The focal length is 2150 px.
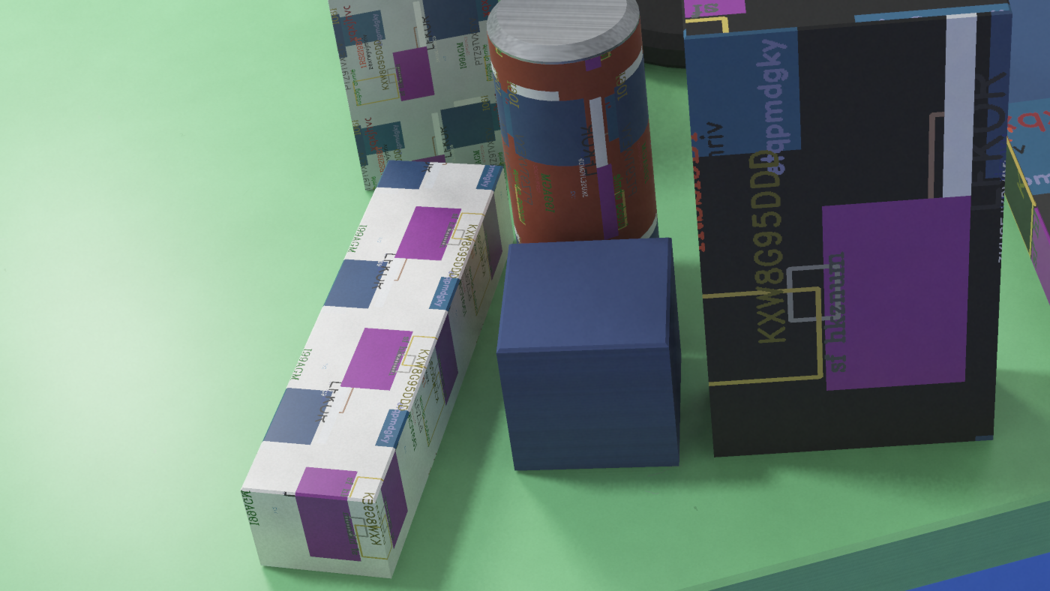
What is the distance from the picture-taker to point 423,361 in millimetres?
751

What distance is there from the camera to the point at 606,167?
751 mm

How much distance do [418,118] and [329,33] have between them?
0.133 meters

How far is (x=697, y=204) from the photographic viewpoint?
26.77 inches

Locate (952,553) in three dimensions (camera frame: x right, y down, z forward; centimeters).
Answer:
(14.5, 8.7, 72.8)

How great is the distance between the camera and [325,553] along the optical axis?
72.4 centimetres

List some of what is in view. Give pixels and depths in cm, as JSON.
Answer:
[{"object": "cube", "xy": [591, 355], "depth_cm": 71.9}]

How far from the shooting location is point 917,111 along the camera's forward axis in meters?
0.655

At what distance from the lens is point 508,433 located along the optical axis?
0.745 metres

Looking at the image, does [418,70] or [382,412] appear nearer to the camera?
[382,412]

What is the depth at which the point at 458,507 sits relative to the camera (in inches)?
29.45

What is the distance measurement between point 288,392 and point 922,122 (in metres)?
0.239

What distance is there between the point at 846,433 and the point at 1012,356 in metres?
0.077

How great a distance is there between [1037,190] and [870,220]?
0.148 m

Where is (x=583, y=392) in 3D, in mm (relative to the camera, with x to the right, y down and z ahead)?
(20, 33, 730)

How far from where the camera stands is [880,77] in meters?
0.647

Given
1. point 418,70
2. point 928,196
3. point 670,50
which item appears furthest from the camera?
point 670,50

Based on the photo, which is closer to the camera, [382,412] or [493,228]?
[382,412]
